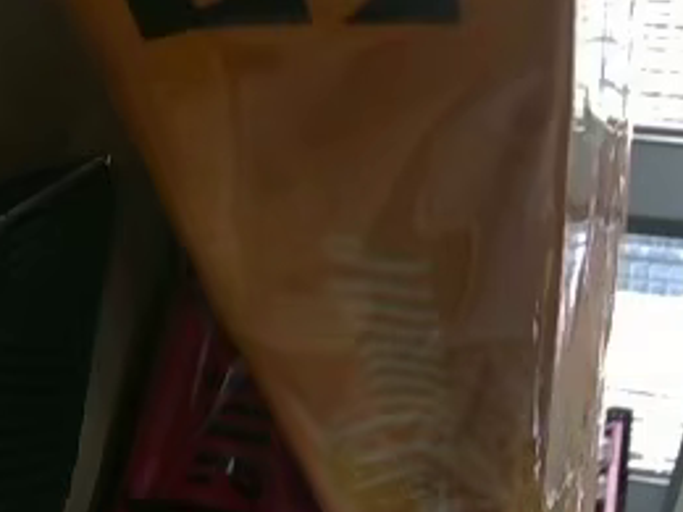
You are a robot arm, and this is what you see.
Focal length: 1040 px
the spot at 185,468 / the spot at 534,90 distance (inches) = 3
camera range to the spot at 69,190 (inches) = 3
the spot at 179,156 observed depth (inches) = 3
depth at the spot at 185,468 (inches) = 5
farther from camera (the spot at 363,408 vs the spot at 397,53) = spot at 363,408
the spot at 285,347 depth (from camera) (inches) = 3
